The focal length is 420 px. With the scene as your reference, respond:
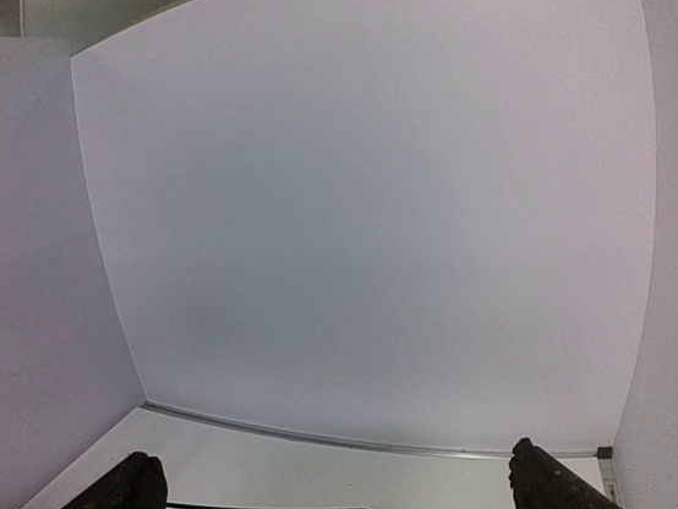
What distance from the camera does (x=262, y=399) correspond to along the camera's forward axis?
88.9 cm

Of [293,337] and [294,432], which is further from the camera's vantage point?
[294,432]

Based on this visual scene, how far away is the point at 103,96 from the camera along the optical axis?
0.801 meters

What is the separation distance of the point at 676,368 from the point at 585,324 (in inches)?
7.05

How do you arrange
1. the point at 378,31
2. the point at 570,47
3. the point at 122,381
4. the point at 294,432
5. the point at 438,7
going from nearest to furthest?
the point at 570,47 → the point at 438,7 → the point at 378,31 → the point at 294,432 → the point at 122,381

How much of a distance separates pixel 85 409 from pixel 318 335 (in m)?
0.622

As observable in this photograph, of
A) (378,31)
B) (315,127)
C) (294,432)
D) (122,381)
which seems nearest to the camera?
(378,31)

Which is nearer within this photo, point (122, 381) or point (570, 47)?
point (570, 47)

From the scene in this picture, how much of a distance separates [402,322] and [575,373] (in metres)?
0.328

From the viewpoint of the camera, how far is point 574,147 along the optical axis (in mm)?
538

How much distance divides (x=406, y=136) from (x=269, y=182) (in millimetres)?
253

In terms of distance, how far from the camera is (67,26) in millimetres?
820

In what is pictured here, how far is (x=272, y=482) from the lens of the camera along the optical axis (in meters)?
0.716

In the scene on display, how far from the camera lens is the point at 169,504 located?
1.416 feet

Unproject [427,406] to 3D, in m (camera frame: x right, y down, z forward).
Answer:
(0.169, 0.288, 0.753)

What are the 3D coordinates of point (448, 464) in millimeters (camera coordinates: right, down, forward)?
(209, 395, 712)

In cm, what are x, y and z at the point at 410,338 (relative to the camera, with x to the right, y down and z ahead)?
(12.6, 14.7, 72.4)

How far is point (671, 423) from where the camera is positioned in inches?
17.35

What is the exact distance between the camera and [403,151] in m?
0.631

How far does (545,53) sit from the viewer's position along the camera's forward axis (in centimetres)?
51.1

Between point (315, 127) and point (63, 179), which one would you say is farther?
point (63, 179)

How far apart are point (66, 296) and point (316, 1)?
32.18 inches

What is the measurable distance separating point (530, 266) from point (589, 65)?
0.321 meters
